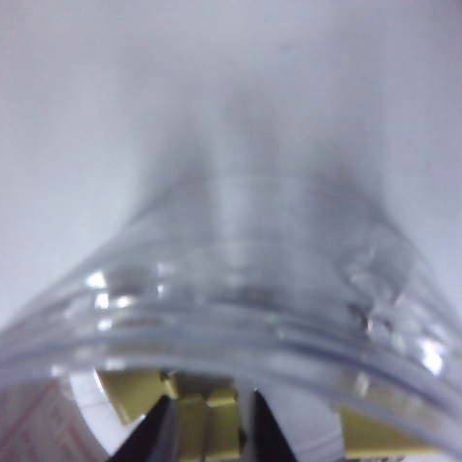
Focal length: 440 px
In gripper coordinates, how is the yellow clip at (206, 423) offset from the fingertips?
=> left by 4 mm, down by 18 mm and forward by 10 mm
